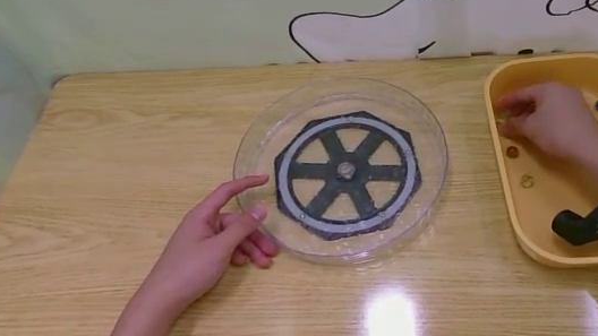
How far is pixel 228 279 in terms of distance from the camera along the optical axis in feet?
1.944

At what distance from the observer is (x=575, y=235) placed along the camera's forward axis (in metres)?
0.465

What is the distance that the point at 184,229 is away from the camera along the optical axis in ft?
1.841

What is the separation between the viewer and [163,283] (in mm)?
530

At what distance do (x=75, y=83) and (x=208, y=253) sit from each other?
36.8 cm

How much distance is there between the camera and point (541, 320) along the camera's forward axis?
496 millimetres

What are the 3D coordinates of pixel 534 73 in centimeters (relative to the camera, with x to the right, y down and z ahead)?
(25.6, -11.1, 55.1)

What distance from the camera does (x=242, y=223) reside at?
1.816ft

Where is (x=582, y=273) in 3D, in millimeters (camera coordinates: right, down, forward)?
(270, 113, 506)

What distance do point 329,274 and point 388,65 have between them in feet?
0.951

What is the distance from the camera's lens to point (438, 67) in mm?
658

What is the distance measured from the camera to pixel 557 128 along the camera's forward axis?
0.474 m

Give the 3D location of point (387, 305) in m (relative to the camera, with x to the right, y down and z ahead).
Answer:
(0.086, 0.141, 0.541)

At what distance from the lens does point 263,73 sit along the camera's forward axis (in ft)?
2.357

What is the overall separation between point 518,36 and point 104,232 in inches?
20.61
